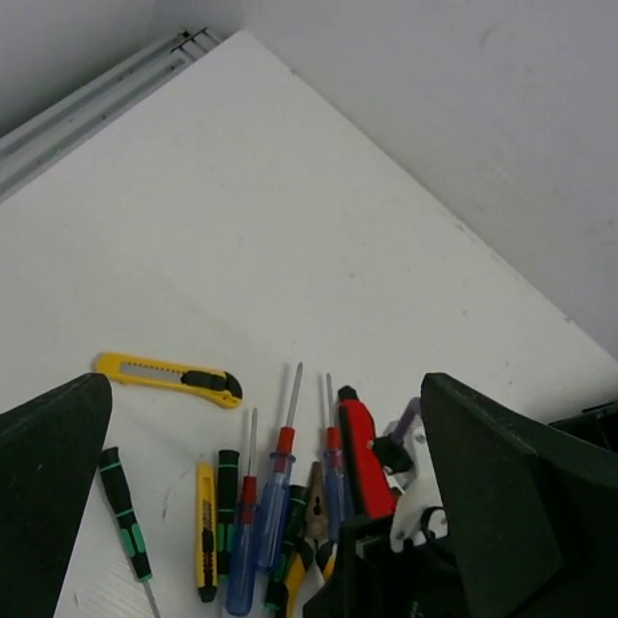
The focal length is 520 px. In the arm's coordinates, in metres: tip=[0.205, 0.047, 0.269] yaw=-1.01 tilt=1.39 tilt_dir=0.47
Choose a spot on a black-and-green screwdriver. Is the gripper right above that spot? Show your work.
Black-and-green screwdriver: at (113, 478)
Where the gripper would land: (93, 511)
Offset right in the image ≈ 0.009 m
Offset up in the image ≈ 0.022 m
Image right, in the arm's axes = (cos(yaw), sin(yaw)) = (cos(-1.01), sin(-1.01)) = (0.532, -0.847)
Image up, in the arm's axes = (-sin(yaw), cos(yaw)) = (0.847, 0.532)
Move = offset right × image right + offset up × image up = 0.009 × (0.532, -0.847) + 0.022 × (0.847, 0.532) = (0.023, 0.004) m
Goal = tip + move = (0.205, 0.047) + (0.023, 0.004) = (0.228, 0.051) m
Distance to move = √(0.023² + 0.004²) = 0.023 m
Lined up (within 0.02 m)? 0.023 ≥ 0.02, so no
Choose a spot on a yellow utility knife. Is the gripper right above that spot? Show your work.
Yellow utility knife: at (215, 385)
Where the gripper would land: (93, 511)
Offset right in the image ≈ 0.082 m
Offset up in the image ≈ 0.108 m
Image right, in the arm's axes = (cos(yaw), sin(yaw)) = (cos(-1.01), sin(-1.01)) = (0.532, -0.847)
Image up, in the arm's axes = (-sin(yaw), cos(yaw)) = (0.847, 0.532)
Move = offset right × image right + offset up × image up = 0.082 × (0.532, -0.847) + 0.108 × (0.847, 0.532) = (0.135, -0.012) m
Goal = tip + move = (0.205, 0.047) + (0.135, -0.012) = (0.340, 0.035) m
Distance to move = √(0.135² + (-0.012)²) = 0.136 m
Lined up (within 0.02 m)? 0.136 ≥ 0.02, so no
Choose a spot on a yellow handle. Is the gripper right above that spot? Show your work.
Yellow handle: at (205, 489)
Where the gripper would land: (93, 511)
Offset right in the image ≈ 0.084 m
Offset up in the image ≈ 0.023 m
Image right, in the arm's axes = (cos(yaw), sin(yaw)) = (cos(-1.01), sin(-1.01)) = (0.532, -0.847)
Image up, in the arm's axes = (-sin(yaw), cos(yaw)) = (0.847, 0.532)
Move = offset right × image right + offset up × image up = 0.084 × (0.532, -0.847) + 0.023 × (0.847, 0.532) = (0.064, -0.059) m
Goal = tip + move = (0.205, 0.047) + (0.064, -0.059) = (0.269, -0.012) m
Distance to move = √(0.064² + (-0.059)²) = 0.087 m
Lined up (within 0.02 m)? 0.087 ≥ 0.02, so no
